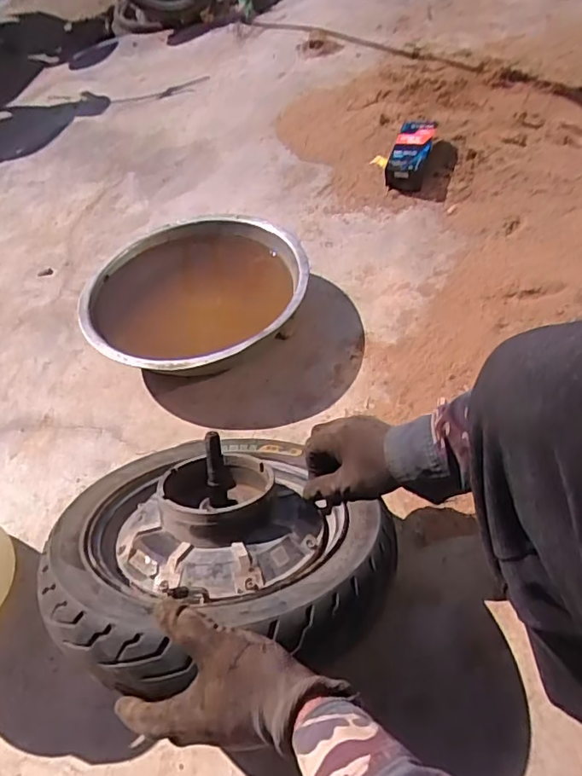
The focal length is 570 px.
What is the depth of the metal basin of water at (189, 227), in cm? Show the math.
Opposite edges: (91, 347), (299, 242)
Physical size ~ 41.4 cm
Size in pixels = sqrt((299 - 91)**2 + (347 - 242)**2) = 233 px
Distance from the camera = focal length * physical size / size in pixels = 570 * 41.4 / 233 = 101.3 cm
